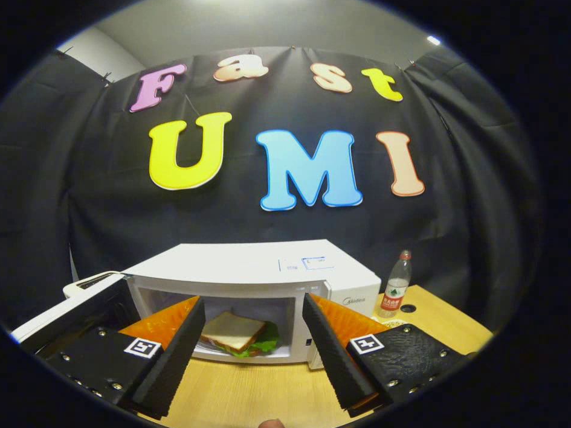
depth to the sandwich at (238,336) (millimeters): 290
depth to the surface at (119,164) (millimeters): 528
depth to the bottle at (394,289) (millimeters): 425
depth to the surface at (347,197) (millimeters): 615
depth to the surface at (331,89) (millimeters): 650
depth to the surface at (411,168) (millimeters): 651
